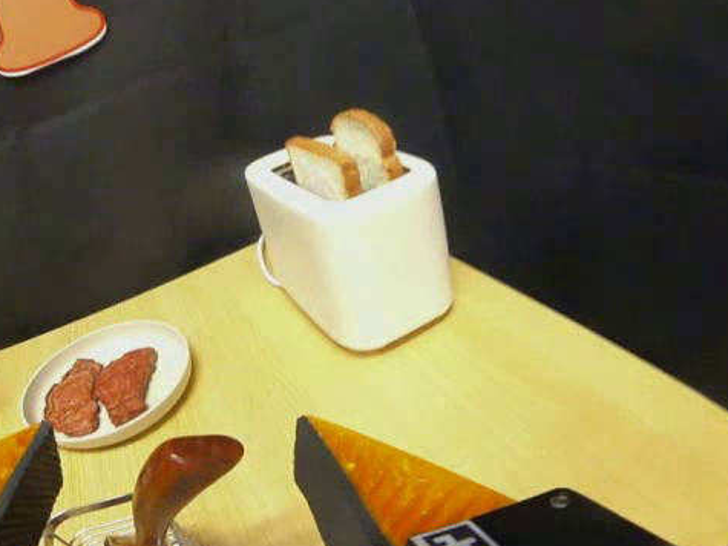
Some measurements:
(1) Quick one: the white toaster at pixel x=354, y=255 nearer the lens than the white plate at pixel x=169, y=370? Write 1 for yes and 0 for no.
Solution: 1
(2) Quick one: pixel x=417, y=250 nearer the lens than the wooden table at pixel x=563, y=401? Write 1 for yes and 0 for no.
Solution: 0
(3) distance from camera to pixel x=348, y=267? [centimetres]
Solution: Depth: 37.8 centimetres.
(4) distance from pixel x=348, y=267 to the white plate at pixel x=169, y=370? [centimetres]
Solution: It's about 22.2 centimetres.
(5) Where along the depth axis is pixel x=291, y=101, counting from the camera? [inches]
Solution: Around 25.8 inches.
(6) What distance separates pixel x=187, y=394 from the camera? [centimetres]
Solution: Its depth is about 42.7 centimetres.
